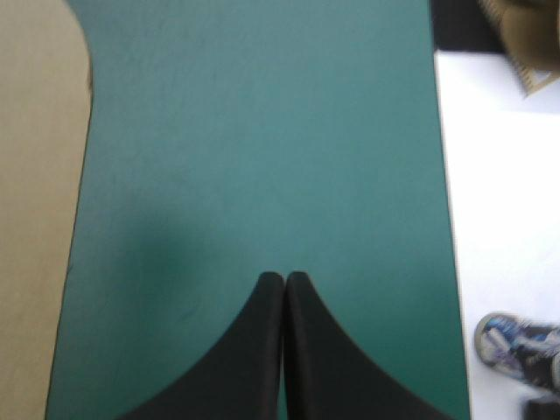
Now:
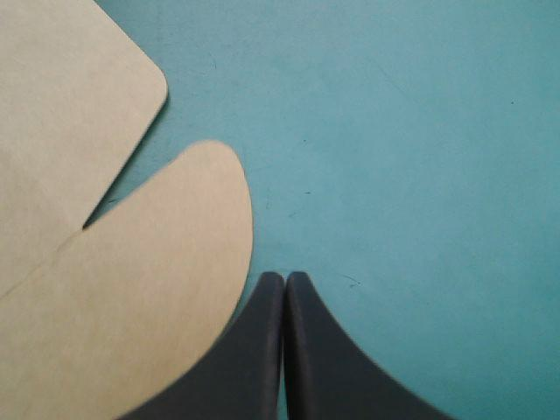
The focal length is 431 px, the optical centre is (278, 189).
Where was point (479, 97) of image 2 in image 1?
[345, 228]
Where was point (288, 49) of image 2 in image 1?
[185, 180]
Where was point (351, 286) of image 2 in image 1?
hidden
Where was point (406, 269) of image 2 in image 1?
hidden
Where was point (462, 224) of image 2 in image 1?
hidden
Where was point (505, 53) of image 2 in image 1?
[372, 188]
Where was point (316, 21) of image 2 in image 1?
[213, 153]
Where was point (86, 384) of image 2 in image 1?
out of view
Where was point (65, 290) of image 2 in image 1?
out of view
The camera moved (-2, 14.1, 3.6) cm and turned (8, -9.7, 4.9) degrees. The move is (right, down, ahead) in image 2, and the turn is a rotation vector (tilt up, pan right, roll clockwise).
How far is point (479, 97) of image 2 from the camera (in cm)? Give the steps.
Same point in image 1: (345, 228)
Lens distortion: small
Corrected for the turn = (345, 228) rotated by (-8, 9.7, -4.9) degrees = (431, 283)
Disparity in y = 283 − 97 = 186 px
Pixels from centre = 283 − 189 = 94 px
Depth = (focal length × move down − pixels from centre × move ahead) / disparity = (431 × 14.1 − 94 × 3.6) / 186 = (6077.1 − 338.4) / 186 = 5738.7 / 186 = 30.9 cm
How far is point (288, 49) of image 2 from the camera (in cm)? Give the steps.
Same point in image 1: (185, 180)
Lens distortion: small
Corrected for the turn = (185, 180) rotated by (-8, 9.7, -4.9) degrees = (261, 245)
Disparity in y = 245 − 49 = 196 px
Pixels from centre = 245 − 189 = 56 px
Depth = (focal length × move down − pixels from centre × move ahead) / disparity = (431 × 14.1 − 56 × 3.6) / 196 = (6077.1 − 201.6) / 196 = 5875.5 / 196 = 30.0 cm
